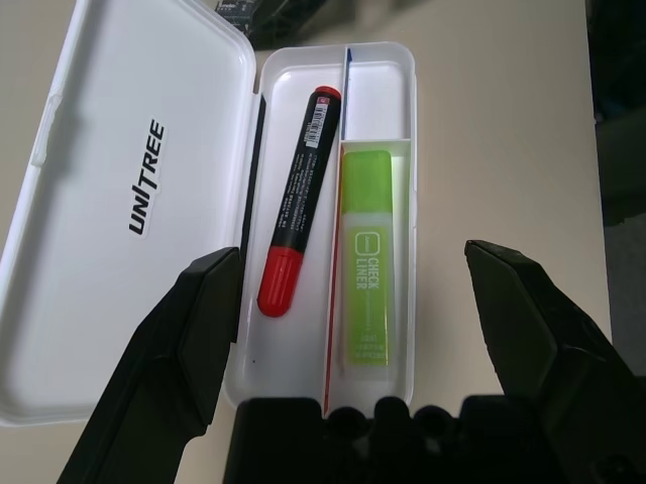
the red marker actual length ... 5.0 in
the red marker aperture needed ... 0.7 in
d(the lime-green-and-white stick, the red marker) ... 1.8 in
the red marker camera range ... 7.9 in
